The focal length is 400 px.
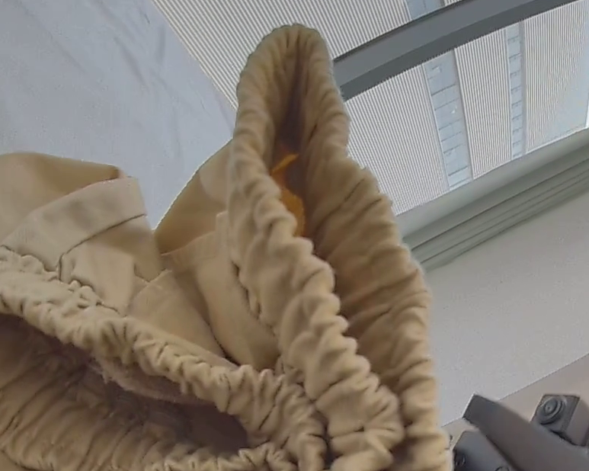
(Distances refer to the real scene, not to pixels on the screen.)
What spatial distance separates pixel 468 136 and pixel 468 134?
0.43 inches

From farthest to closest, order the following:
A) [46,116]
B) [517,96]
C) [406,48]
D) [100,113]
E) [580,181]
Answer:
[580,181], [517,96], [406,48], [100,113], [46,116]

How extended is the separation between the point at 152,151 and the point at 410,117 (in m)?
1.215

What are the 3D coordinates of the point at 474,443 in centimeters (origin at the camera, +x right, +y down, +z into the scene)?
(10.6, 12.1, 19.7)

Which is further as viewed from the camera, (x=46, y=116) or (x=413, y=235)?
(x=413, y=235)

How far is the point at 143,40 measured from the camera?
0.667m

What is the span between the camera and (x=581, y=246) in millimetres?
1722

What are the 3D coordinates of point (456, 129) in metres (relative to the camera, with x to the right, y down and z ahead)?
(0.661, -0.457, 1.559)

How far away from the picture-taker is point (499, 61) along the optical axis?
4.534 feet

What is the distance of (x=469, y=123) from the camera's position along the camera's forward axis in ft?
5.106

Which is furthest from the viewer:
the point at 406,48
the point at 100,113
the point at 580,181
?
the point at 580,181

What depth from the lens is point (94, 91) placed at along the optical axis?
410mm

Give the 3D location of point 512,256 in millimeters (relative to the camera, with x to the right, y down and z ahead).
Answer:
(1106, 79, 1839)

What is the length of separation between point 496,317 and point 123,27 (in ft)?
6.010

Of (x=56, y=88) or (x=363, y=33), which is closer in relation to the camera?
(x=56, y=88)

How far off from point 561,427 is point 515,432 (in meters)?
0.094

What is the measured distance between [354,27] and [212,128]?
2.524ft

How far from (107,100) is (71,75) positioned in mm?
55

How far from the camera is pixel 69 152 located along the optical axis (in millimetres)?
315

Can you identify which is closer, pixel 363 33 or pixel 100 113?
pixel 100 113

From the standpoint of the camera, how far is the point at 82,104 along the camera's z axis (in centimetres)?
37.2

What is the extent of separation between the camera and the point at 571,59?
1451 mm

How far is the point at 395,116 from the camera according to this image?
145.5 centimetres
